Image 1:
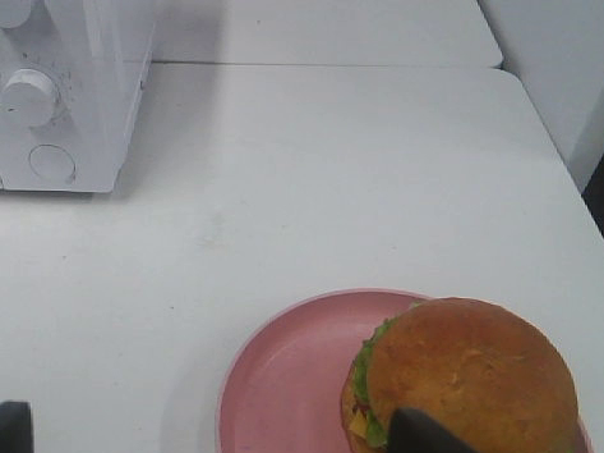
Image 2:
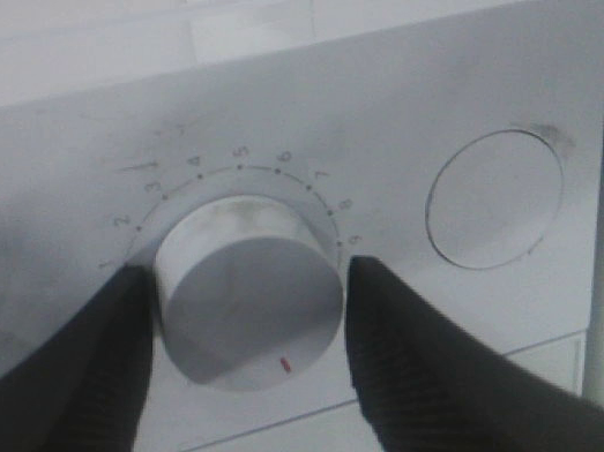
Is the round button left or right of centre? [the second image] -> right
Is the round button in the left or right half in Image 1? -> left
